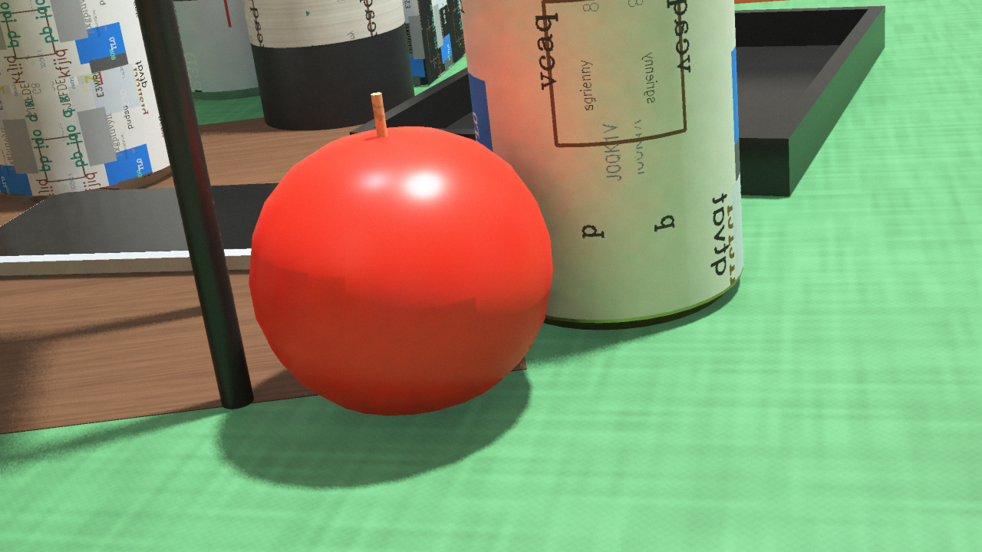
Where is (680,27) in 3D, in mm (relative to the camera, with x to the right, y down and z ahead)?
(47, -62, 303)

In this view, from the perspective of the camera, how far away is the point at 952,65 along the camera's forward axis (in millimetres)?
561

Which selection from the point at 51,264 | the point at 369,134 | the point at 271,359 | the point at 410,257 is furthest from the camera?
the point at 51,264

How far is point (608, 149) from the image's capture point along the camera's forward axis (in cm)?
31.0

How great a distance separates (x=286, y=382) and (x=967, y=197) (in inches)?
9.07

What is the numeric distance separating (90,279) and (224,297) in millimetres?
135

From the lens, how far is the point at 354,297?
0.863ft

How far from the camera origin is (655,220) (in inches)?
12.53

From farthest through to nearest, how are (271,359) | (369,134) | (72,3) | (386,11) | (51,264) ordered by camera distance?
(386,11) > (72,3) > (51,264) > (271,359) > (369,134)

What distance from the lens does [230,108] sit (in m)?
0.64

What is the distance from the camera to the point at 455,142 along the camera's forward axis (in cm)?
28.4

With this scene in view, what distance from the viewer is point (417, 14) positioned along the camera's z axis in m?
0.63

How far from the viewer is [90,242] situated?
1.407 ft

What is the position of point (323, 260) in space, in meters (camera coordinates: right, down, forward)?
(-0.037, -0.003, 0.265)

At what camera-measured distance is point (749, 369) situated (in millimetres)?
304

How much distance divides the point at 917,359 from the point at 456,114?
0.30m

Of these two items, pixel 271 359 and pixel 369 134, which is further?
pixel 271 359

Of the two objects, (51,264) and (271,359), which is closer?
(271,359)

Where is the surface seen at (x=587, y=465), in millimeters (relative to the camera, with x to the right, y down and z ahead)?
(21, 42, 270)

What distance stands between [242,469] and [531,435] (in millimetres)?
68

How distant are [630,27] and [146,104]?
0.28m

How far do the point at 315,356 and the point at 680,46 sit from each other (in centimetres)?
11.9
